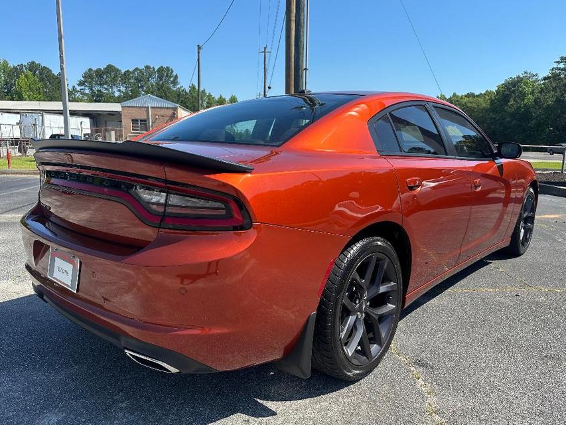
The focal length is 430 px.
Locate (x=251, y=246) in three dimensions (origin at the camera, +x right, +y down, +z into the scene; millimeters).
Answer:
(-125, 131, 1675)

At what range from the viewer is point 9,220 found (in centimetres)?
626

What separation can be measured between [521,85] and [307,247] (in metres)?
73.9

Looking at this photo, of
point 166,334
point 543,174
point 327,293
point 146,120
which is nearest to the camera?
point 166,334

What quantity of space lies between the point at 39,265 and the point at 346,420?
175 cm

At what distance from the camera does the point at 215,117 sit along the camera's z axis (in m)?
2.93

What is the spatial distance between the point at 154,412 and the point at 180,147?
133 centimetres

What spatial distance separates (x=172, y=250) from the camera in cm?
167

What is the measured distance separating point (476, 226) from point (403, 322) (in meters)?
0.95

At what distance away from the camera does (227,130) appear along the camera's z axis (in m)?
2.65

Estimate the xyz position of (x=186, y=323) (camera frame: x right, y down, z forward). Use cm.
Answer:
(-38, 44, 169)

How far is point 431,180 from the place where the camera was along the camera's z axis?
269 centimetres

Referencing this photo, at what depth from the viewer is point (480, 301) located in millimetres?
3536

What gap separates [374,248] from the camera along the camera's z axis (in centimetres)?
225

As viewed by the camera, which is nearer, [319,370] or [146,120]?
[319,370]

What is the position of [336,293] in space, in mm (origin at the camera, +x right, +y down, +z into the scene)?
(254, 385, 2034)

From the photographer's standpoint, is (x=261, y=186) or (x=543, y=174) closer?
(x=261, y=186)

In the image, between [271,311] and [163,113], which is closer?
[271,311]

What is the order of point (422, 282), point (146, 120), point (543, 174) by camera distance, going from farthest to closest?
point (146, 120)
point (543, 174)
point (422, 282)

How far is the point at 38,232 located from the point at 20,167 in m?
16.7

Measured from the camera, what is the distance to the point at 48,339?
2.69m

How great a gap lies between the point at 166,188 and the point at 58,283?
2.80ft

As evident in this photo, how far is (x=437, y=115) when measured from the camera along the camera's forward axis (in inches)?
127
